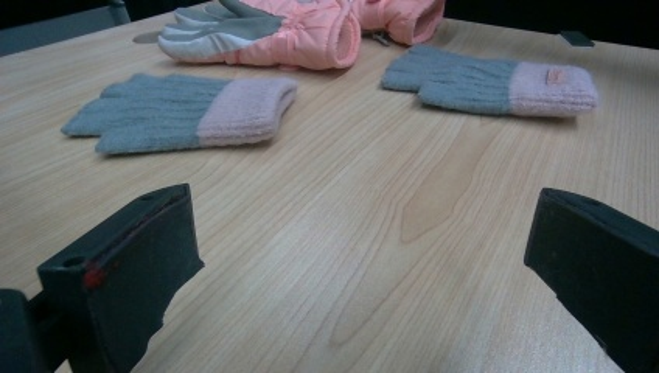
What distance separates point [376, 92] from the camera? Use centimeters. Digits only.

28.2

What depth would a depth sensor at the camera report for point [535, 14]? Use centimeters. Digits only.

42.0

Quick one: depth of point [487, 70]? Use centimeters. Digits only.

27.1

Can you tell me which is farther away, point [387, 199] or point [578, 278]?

point [387, 199]

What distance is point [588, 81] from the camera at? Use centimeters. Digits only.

23.7

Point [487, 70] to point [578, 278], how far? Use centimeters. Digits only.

23.9

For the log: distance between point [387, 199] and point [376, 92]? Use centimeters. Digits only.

13.0

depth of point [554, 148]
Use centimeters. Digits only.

21.7

